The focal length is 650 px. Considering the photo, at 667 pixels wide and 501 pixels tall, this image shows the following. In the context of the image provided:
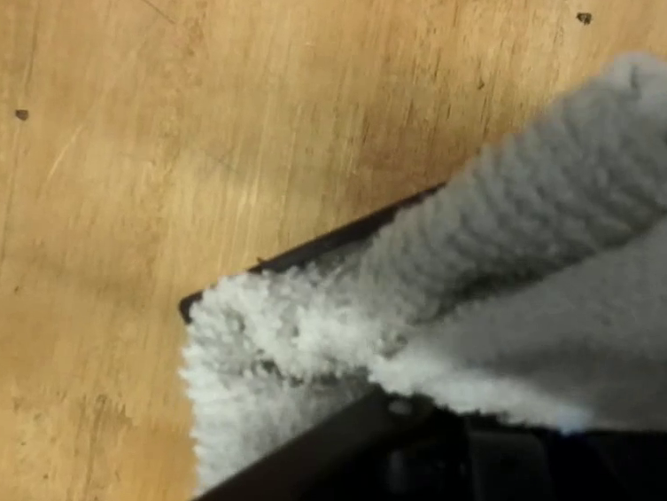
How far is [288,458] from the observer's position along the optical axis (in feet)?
0.327

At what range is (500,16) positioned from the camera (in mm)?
266

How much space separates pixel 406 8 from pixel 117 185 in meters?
0.148

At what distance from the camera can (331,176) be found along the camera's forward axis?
0.283 meters

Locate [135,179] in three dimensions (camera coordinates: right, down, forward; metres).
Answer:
(-0.088, -0.031, 0.298)

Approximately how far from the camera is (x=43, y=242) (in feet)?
1.011

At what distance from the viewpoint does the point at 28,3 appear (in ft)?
0.986

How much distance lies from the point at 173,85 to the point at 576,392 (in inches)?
9.22

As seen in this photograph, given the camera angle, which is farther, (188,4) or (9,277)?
(9,277)

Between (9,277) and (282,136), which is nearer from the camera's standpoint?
(282,136)

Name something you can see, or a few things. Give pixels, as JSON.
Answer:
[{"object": "cloth", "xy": [585, 293]}]

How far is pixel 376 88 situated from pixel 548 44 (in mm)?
72

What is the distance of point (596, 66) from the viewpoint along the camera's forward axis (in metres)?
0.261

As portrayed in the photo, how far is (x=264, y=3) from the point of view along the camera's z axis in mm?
283

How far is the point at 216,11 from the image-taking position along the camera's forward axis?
0.940ft

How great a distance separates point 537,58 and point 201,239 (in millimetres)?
164

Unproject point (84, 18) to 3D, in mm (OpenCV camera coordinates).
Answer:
(-109, -102, 297)
